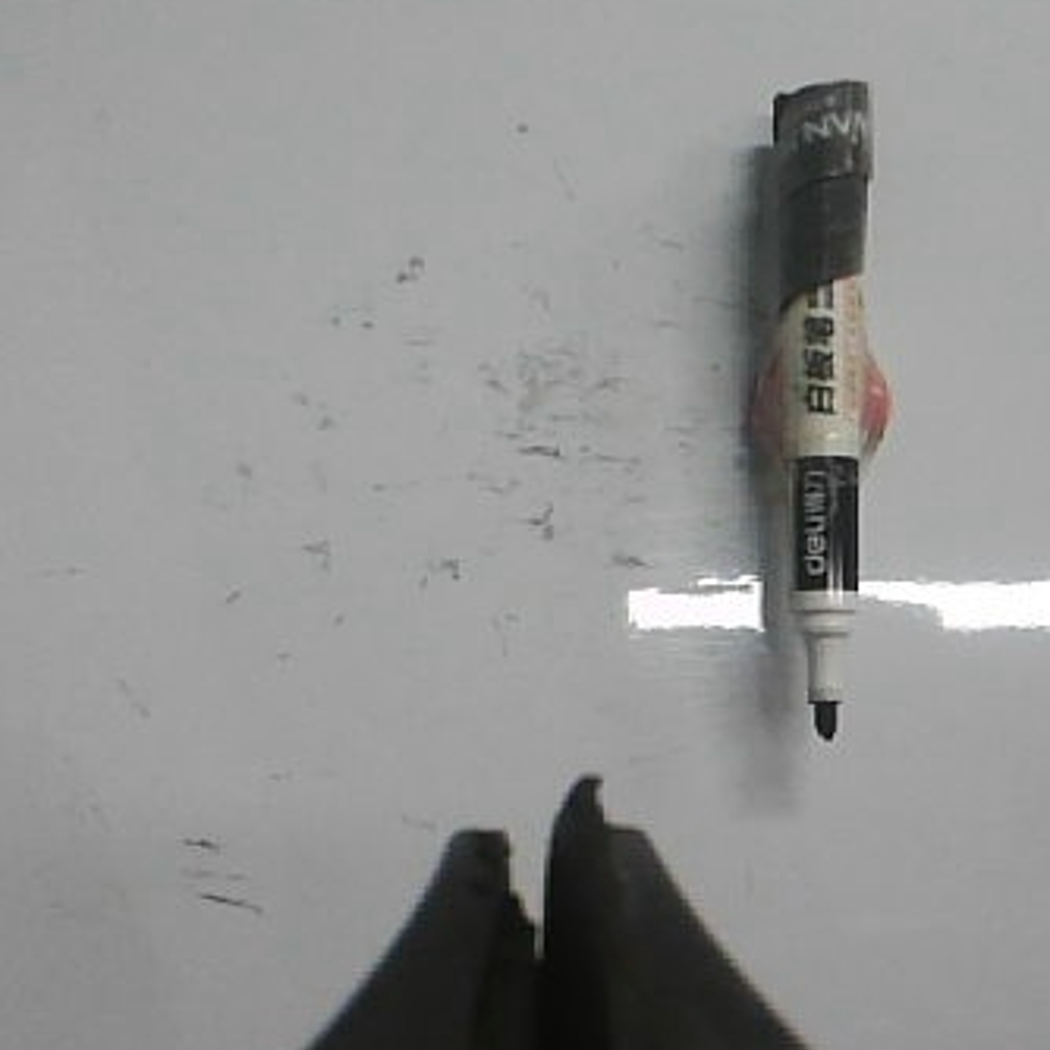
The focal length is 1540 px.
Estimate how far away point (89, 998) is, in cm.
33.4
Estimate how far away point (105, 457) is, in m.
0.343
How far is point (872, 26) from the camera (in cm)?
35.6
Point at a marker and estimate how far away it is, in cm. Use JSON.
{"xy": [828, 391], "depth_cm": 32.1}
